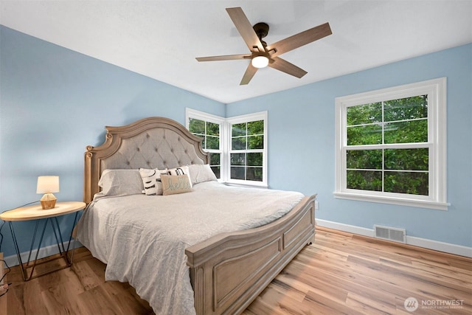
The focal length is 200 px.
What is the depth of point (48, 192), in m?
1.95
